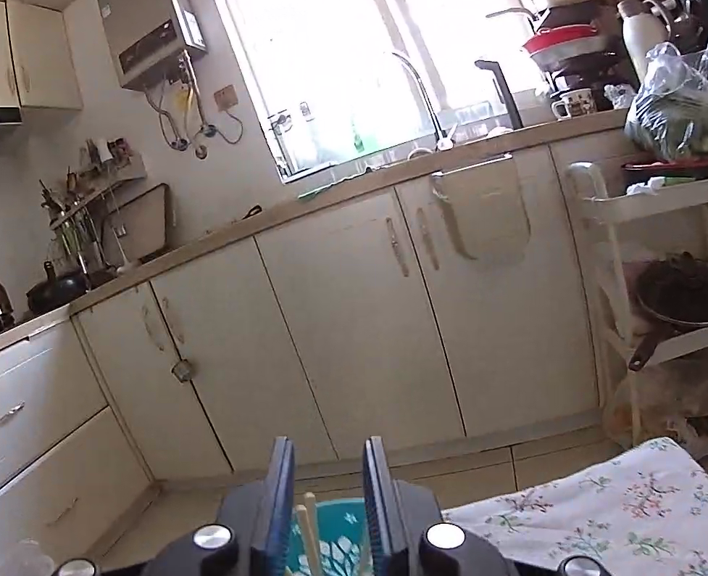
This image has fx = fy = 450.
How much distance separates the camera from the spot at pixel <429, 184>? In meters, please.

0.975 meters

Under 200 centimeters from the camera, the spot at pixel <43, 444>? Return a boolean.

true

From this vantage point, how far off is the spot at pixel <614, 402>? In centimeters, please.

83.2 centimeters

